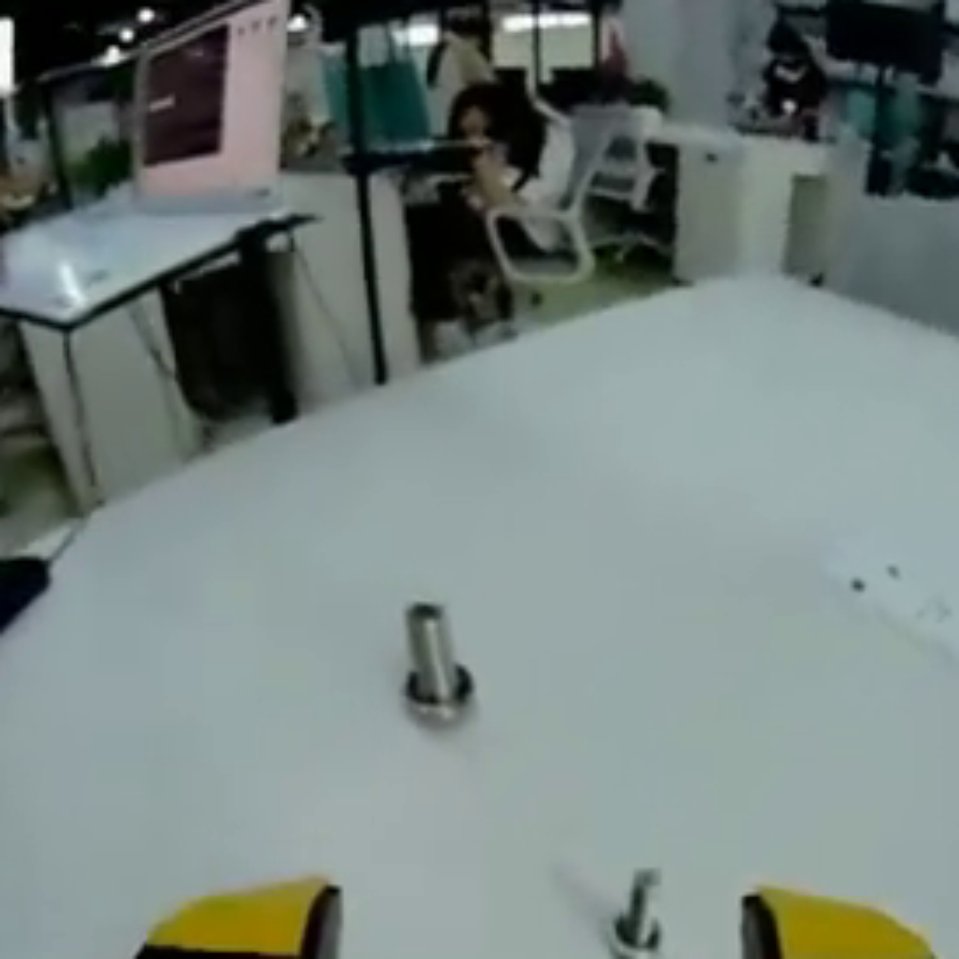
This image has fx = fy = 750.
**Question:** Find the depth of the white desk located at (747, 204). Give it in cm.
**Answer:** 275.9 cm.

